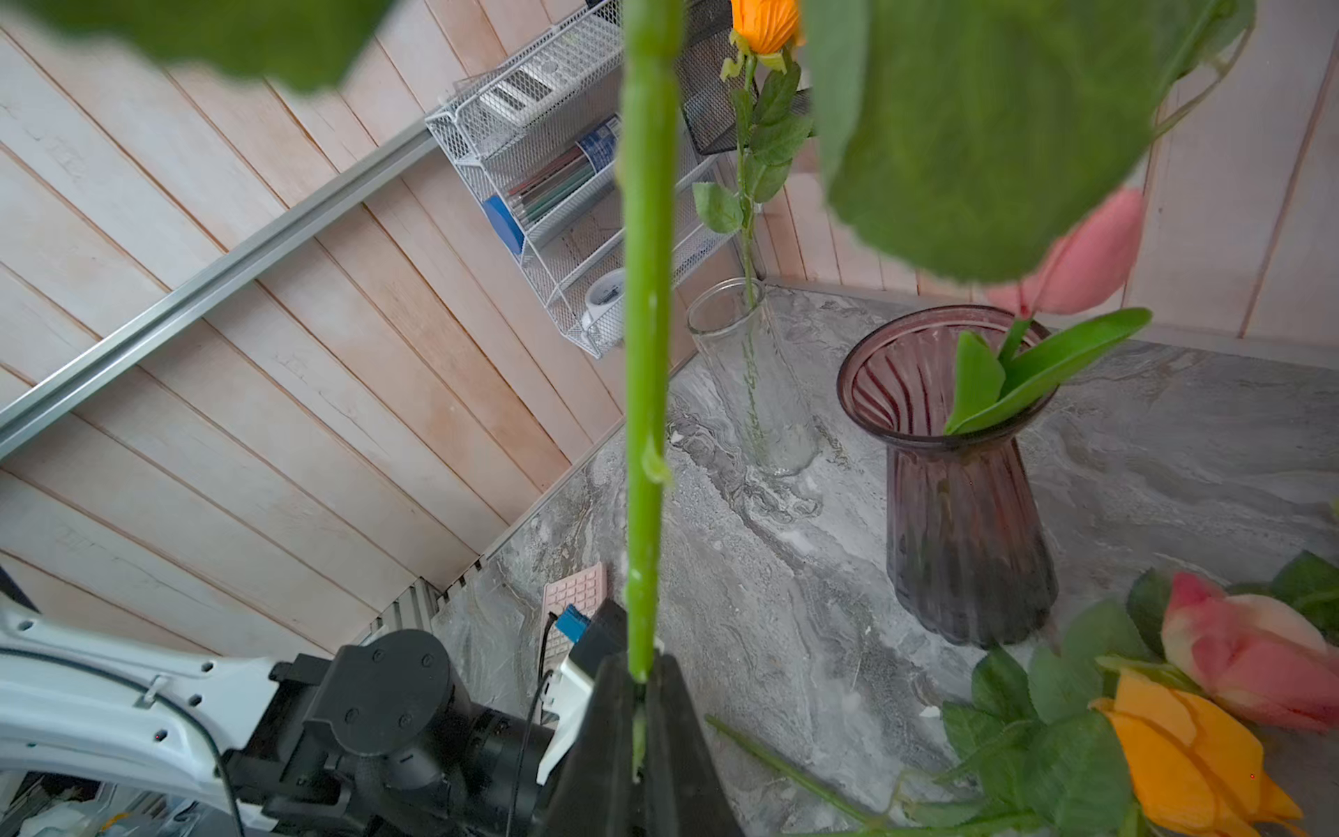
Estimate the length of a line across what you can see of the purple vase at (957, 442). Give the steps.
Physical span ~ 22.6 cm
Edges: (920, 311), (1014, 642)
Span in the image = sqrt((1014 - 920)**2 + (642 - 311)**2) = 344 px
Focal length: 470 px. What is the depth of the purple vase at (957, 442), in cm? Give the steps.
Distance from the camera = focal length * physical span / span in the image = 470 * 22.6 / 344 = 30.9 cm
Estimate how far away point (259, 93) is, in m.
0.470
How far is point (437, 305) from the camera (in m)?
0.610
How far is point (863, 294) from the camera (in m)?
0.667
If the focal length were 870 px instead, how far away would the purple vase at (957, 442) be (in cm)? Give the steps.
Distance from the camera = focal length * physical span / span in the image = 870 * 22.6 / 344 = 57.2 cm
